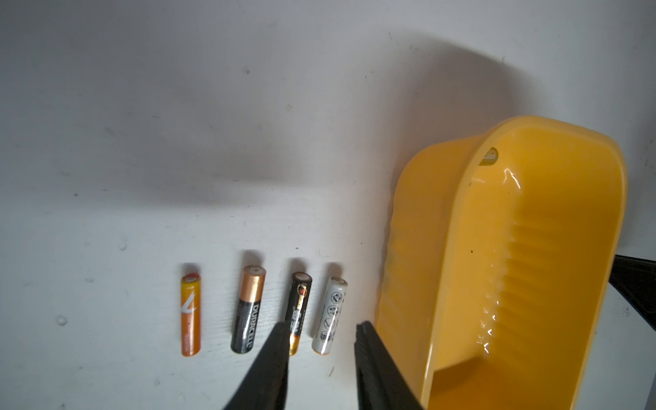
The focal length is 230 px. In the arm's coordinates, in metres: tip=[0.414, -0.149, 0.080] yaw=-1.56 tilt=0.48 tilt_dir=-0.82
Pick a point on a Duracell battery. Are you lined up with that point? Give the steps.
Duracell battery: at (254, 274)
Spot straight below the gripper: (290, 267)
Gap right in the picture ≈ -0.024 m
Gap up in the picture ≈ 0.004 m
Picture right, in the arm's axes = (cos(yaw), sin(yaw)) = (cos(-1.56), sin(-1.56)) = (0.011, -1.000)
Picture up, in the arm's axes = (-sin(yaw), cos(yaw)) = (1.000, 0.011)
Move = gap right × picture right + gap up × picture up = -0.024 × (0.011, -1.000) + 0.004 × (1.000, 0.011) = (0.004, 0.024) m
New position = tip + move = (0.414, -0.149) + (0.004, 0.024) = (0.418, -0.125) m
Length of the move = √(0.004² + 0.024²) = 0.024 m
Lined up (within 0.02 m)? 0.024 ≥ 0.02, so no
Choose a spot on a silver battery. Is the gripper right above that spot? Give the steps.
Silver battery: at (336, 289)
Spot straight below the gripper: (290, 267)
Gap right in the picture ≈ 0.028 m
Gap up in the picture ≈ -0.014 m
Picture right, in the arm's axes = (cos(yaw), sin(yaw)) = (cos(-1.56), sin(-1.56)) = (0.011, -1.000)
Picture up, in the arm's axes = (-sin(yaw), cos(yaw)) = (1.000, 0.011)
Move = gap right × picture right + gap up × picture up = 0.028 × (0.011, -1.000) + (-0.014) × (1.000, 0.011) = (-0.014, -0.028) m
New position = tip + move = (0.414, -0.149) + (-0.014, -0.028) = (0.400, -0.177) m
Length of the move = √((-0.014)² + (-0.028)²) = 0.031 m
Lined up (within 0.02 m)? 0.031 ≥ 0.02, so no
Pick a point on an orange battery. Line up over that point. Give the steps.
Orange battery: at (190, 284)
Spot straight below the gripper: (290, 267)
Gap right in the picture ≈ -0.058 m
Gap up in the picture ≈ 0.003 m
Picture right, in the arm's axes = (cos(yaw), sin(yaw)) = (cos(-1.56), sin(-1.56)) = (0.011, -1.000)
Picture up, in the arm's axes = (-sin(yaw), cos(yaw)) = (1.000, 0.011)
Move = gap right × picture right + gap up × picture up = -0.058 × (0.011, -1.000) + 0.003 × (1.000, 0.011) = (0.002, 0.058) m
New position = tip + move = (0.414, -0.149) + (0.002, 0.058) = (0.416, -0.091) m
Length of the move = √(0.002² + 0.058²) = 0.058 m
Lined up before moving (within 0.02 m)? 0.058 ≥ 0.02, so no
